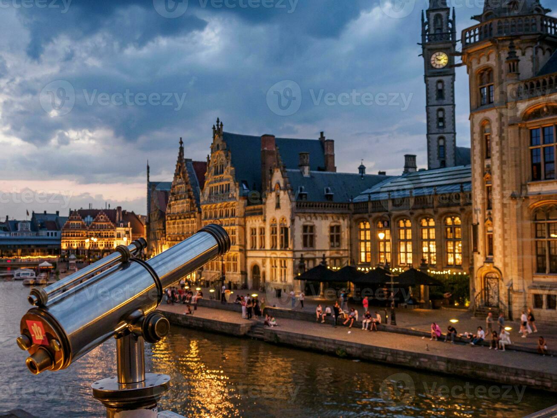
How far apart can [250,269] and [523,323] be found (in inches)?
1221

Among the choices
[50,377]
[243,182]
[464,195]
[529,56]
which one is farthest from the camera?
[243,182]

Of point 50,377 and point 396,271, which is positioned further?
point 396,271

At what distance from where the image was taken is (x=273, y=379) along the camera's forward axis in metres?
23.7

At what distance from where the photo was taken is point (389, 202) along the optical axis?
44.9 m

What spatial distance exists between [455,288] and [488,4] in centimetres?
1780

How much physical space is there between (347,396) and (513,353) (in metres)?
7.56

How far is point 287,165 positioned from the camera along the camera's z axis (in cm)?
6050

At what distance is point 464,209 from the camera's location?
39250mm

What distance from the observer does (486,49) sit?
105 feet

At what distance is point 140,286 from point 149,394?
742mm

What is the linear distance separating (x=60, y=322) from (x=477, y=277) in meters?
32.0

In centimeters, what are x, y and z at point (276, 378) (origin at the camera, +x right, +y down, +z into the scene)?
(-9, 713, 2380)

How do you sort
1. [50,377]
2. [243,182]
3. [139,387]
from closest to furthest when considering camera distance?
1. [139,387]
2. [50,377]
3. [243,182]

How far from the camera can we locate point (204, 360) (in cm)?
2780

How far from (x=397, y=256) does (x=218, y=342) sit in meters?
18.1

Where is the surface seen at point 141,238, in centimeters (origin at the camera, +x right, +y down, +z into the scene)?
(-125, 27, 518)

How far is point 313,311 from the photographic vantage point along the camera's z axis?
3716 cm

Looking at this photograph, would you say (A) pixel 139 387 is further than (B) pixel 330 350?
No

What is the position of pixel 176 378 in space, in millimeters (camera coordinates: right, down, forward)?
(-4337, 7214, 24078)

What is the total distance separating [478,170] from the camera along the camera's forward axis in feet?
107

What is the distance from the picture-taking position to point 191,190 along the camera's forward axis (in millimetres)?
67812
